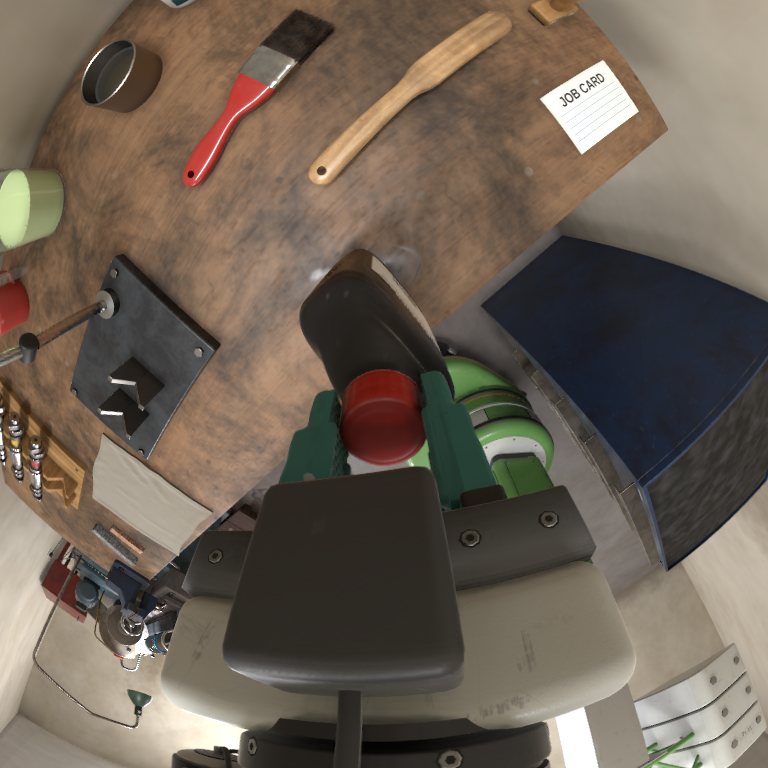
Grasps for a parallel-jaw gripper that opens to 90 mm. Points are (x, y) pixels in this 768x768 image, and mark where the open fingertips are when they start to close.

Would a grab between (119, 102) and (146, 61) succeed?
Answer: No

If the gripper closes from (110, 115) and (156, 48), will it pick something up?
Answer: Yes

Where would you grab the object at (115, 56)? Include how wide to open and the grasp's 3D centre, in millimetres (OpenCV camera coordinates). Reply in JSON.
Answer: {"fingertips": [[109, 114], [151, 46]], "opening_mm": 90, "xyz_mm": [-276, -330, 166]}

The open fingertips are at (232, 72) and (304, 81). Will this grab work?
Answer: Yes

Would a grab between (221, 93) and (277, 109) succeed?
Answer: Yes

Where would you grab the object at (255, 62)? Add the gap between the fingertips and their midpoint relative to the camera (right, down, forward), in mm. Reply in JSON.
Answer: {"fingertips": [[225, 86], [275, 108]], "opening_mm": 68, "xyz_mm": [-134, -285, 220]}

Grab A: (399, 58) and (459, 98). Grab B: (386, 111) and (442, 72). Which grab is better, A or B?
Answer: A

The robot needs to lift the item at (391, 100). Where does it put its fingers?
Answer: [[394, 74], [434, 106]]

